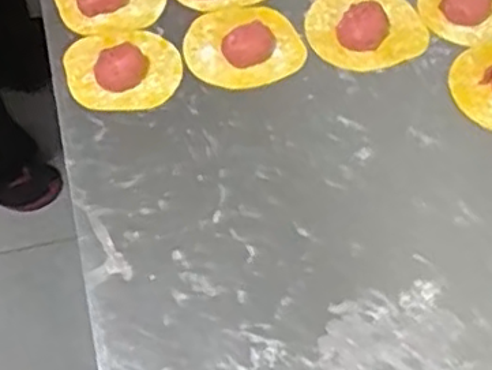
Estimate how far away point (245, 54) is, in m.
0.595
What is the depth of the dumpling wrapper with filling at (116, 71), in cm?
60.0
